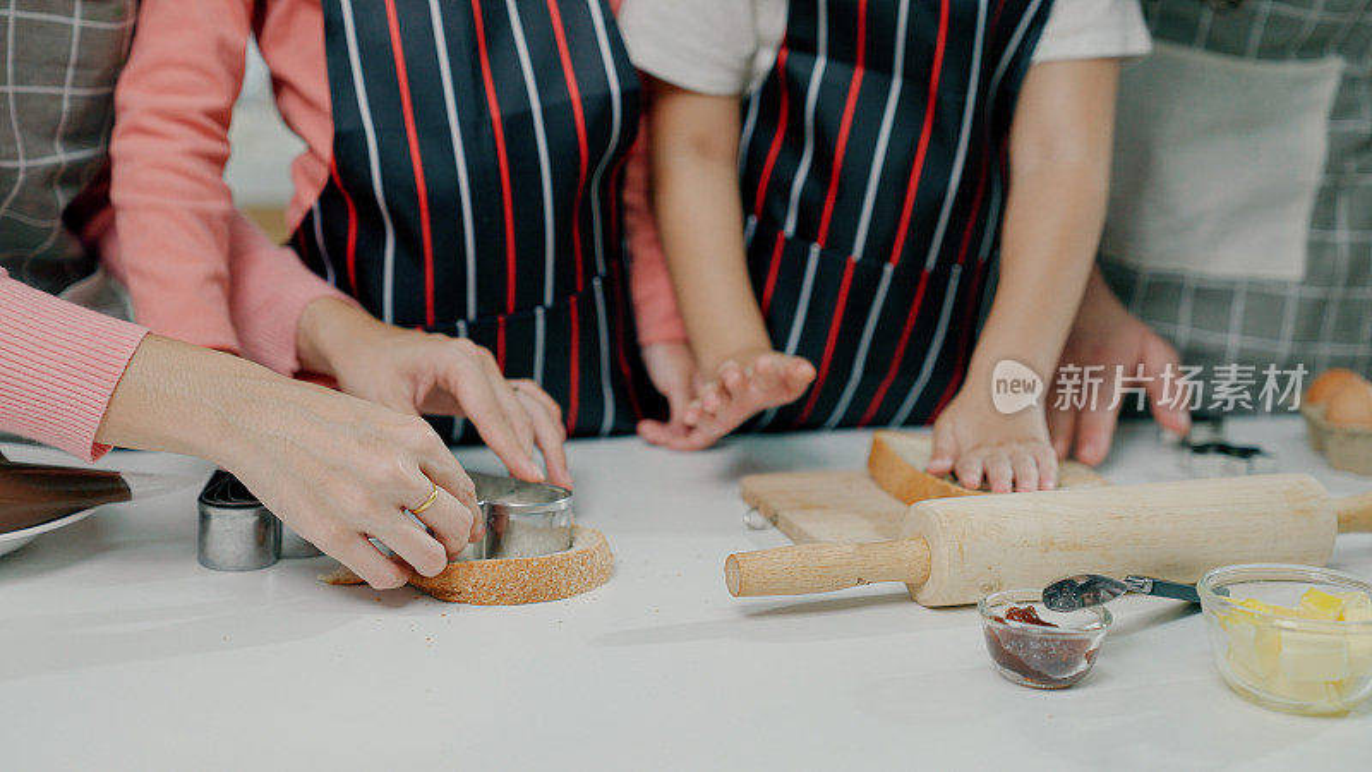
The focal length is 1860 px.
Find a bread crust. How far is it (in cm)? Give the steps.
Position in the image: (515, 577)
Endpoints: (323, 580), (611, 566)
Size in the image = sqrt((611 - 323)^2 + (580 - 566)^2) = 288 px
Physical size: about 13.2 cm
Distance = focal length * physical size / size in the image = 1860 * 13.2 / 288 = 85.2 cm
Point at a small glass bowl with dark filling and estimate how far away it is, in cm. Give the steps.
Position in the image: (1041, 639)
Endpoints: (981, 623), (1098, 652)
Size in the image = sqrt((1098 - 981)^2 + (652 - 623)^2) = 121 px
Physical size: about 5.0 cm
Distance = focal length * physical size / size in the image = 1860 * 5.0 / 121 = 76.9 cm
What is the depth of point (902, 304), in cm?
117.7
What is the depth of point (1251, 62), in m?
1.251
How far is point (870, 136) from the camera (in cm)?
110.8
